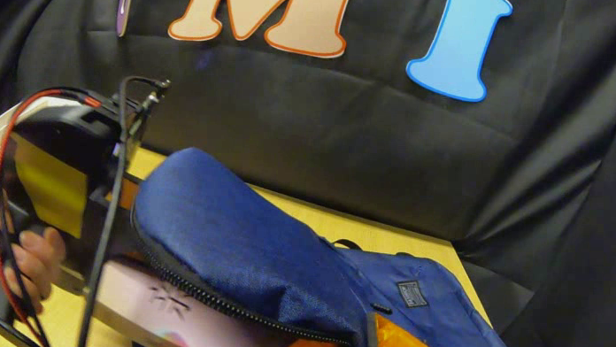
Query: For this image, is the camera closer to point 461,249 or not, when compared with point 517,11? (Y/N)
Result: N
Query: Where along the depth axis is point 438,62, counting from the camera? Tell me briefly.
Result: Along the camera's viewing axis, point 438,62 is 426 mm out.
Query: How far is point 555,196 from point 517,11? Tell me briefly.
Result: Straight-line distance, point 555,196 to point 517,11: 484 mm.
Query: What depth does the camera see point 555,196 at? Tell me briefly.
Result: Point 555,196 lies at roughly 463 mm from the camera.
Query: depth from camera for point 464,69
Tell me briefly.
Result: In this image, the depth of point 464,69 is roughly 421 mm.
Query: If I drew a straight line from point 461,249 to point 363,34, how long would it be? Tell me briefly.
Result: The direct distance between point 461,249 and point 363,34 works out to 564 mm.
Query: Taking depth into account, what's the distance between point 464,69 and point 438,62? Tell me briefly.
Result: From point 464,69 to point 438,62 it is 51 mm.
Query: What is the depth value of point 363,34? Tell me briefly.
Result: In camera coordinates, point 363,34 has a depth of 432 mm.
